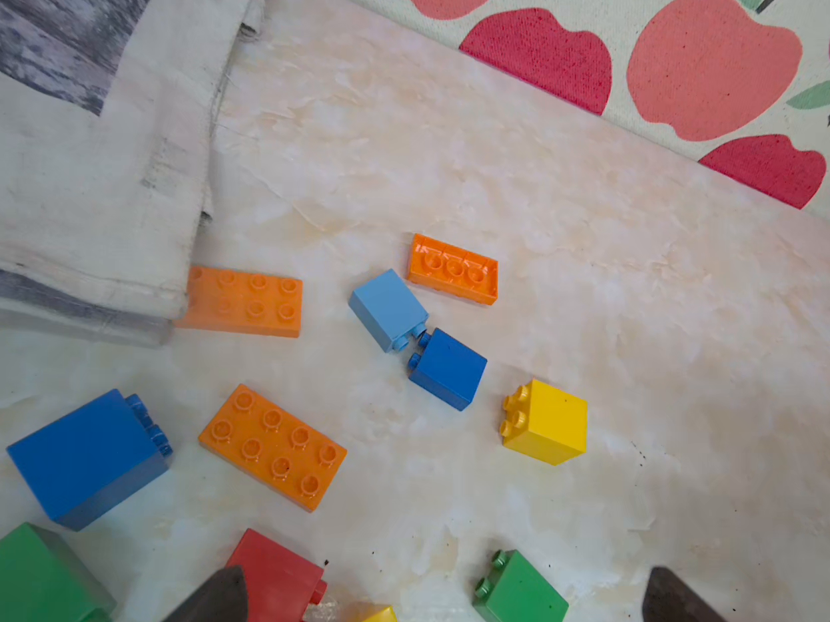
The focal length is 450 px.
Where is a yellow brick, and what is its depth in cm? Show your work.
Pixel: (543, 428)
Edges: (533, 456), (559, 389)
Apparent span = sqrt((559 - 533)^2 + (456 - 389)^2) = 72 px
True span: about 4.1 cm
Depth = focal length * true span / apparent span = 450 * 4.1 / 72 = 25.6 cm
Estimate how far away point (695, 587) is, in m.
0.28
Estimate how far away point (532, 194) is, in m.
0.40
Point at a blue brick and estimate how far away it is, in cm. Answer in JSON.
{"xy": [86, 461], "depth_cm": 17.3}
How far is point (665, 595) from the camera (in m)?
0.09
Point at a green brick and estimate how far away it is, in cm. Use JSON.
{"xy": [24, 605], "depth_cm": 15.1}
